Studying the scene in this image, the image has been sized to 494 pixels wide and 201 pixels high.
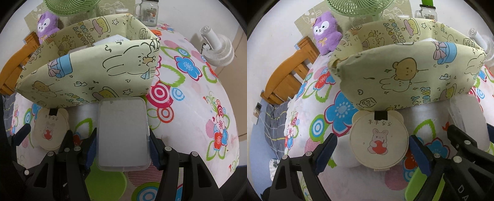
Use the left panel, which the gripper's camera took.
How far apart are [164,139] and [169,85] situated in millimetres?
98

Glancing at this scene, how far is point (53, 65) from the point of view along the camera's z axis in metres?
0.065

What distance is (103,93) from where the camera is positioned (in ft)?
0.403

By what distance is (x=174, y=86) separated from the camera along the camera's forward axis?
0.527 feet

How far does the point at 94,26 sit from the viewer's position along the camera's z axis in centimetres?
14.3

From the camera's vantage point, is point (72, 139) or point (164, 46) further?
point (164, 46)

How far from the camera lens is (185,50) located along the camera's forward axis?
0.693ft

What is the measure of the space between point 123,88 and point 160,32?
323 mm

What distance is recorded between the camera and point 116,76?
9.8cm

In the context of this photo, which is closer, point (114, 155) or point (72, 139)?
point (114, 155)

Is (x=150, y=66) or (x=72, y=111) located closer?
(x=150, y=66)

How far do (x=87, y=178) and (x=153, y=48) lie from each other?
0.178 m

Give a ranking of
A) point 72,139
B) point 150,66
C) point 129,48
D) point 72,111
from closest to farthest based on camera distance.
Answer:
1. point 129,48
2. point 150,66
3. point 72,139
4. point 72,111

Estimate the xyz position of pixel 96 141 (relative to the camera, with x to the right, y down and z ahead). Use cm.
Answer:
(-2.7, 3.7, 9.3)

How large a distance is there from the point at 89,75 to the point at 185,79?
18.5 cm

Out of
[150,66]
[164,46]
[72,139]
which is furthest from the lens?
[164,46]

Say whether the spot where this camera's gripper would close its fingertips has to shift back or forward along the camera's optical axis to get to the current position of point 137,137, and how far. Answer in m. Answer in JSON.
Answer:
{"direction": "back", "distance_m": 0.036}

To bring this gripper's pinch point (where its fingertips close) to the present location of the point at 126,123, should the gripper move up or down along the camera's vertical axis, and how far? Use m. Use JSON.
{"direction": "up", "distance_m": 0.018}

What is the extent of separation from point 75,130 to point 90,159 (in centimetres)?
8.4

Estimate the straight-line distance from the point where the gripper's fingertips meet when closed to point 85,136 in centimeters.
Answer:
6.0

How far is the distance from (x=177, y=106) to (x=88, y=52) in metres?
0.152

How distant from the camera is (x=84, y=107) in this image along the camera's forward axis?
15.4cm

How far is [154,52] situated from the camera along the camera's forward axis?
0.075 meters

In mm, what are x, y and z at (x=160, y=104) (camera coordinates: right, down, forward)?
(61, -2, 148)

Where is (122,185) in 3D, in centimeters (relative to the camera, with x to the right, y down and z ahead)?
(0.0, 10.9, 9.7)

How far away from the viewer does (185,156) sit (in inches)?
2.43

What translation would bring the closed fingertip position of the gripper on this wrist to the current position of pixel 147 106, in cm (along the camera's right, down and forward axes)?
(3.8, -3.5, 1.9)
